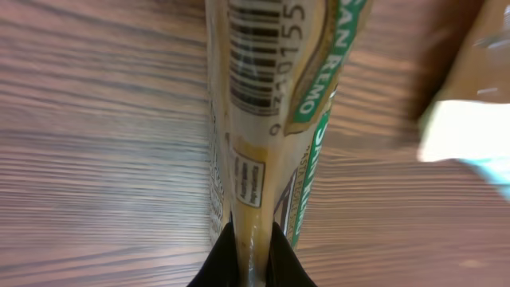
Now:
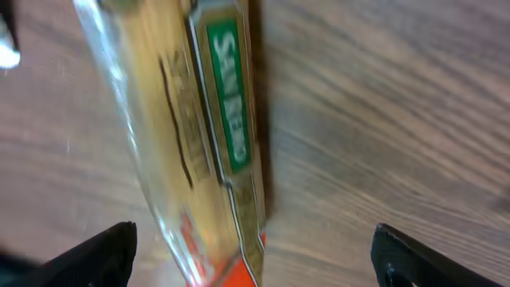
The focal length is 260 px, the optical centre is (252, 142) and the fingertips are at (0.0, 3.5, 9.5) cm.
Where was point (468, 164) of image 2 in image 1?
[359, 119]
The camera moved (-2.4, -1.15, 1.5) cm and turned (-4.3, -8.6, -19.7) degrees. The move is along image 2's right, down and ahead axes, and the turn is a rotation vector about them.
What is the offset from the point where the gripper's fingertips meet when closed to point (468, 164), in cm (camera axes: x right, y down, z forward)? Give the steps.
Match in image 1: (359, 119)
Lens distortion: small
Corrected for the turn = (359, 119) rotated by (4.3, 8.6, 19.7) degrees = (413, 145)
Disparity in x = 413 − 468 = -55 px
Pixels from centre = 413 − 252 = 161 px
Depth = (focal length × move right − pixels from centre × move ahead) ÷ disparity = (260 × (-2.4) − 161 × 1.5) ÷ (-55) = (-624 − 241.5) ÷ (-55) = -865.5 ÷ (-55) = 15.7 cm
Right of the camera ≈ 13.3 cm
Down from the camera ≈ 1.4 cm
From the fingertips = (right, down, depth) − fingertips = (13.3, 1.4, 15.7) − (0.0, 3.5, 9.5) = (13.3, -2.1, 6.2) cm
Between the fingers? no
